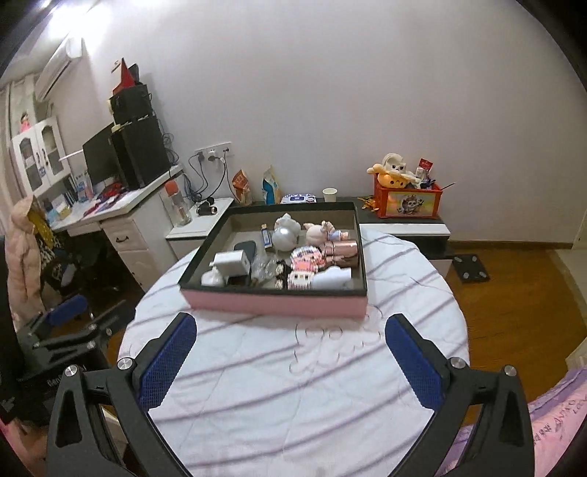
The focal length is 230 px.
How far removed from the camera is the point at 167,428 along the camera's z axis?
0.19 m

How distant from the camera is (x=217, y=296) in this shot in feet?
1.04

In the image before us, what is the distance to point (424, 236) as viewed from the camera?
2.996 feet

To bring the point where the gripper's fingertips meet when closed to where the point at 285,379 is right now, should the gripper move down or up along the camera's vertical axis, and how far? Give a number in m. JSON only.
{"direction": "down", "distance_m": 0.120}

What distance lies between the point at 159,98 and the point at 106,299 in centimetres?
159.3

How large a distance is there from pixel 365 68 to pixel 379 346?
3.829 feet

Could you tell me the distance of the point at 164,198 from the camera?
110.3cm

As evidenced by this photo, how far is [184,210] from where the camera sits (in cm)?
115.9

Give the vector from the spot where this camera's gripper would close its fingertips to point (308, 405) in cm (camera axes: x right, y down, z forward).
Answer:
(2.1, 13.8, 8.5)

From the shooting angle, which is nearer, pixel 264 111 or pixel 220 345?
pixel 220 345

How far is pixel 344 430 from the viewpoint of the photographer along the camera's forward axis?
7.18 inches

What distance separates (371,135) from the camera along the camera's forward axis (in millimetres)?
1009

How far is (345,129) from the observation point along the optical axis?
1015mm

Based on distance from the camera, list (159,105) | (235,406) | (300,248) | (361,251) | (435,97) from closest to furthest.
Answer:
(235,406) → (361,251) → (300,248) → (435,97) → (159,105)

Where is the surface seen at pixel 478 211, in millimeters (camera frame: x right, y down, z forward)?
(1287, -270, 1119)

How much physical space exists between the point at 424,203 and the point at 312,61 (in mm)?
885

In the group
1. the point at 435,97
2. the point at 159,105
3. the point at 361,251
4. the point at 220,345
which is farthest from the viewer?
the point at 159,105

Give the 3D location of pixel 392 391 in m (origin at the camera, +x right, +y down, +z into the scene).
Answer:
(0.120, 0.163, 0.207)

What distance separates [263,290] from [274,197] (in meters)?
0.94

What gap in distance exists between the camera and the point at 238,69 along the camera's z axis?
862 millimetres

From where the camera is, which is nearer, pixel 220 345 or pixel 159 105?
pixel 220 345

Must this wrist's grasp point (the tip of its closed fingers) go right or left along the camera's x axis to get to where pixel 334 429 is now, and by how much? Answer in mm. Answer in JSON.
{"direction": "right", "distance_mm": 48}

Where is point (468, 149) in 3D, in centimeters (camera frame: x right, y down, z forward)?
(103.3, -59.0, 89.9)

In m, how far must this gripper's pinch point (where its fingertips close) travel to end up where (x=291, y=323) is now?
0.19

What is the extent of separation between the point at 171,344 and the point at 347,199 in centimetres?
125.0

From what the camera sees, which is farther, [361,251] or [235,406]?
[361,251]

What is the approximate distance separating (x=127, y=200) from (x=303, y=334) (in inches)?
43.25
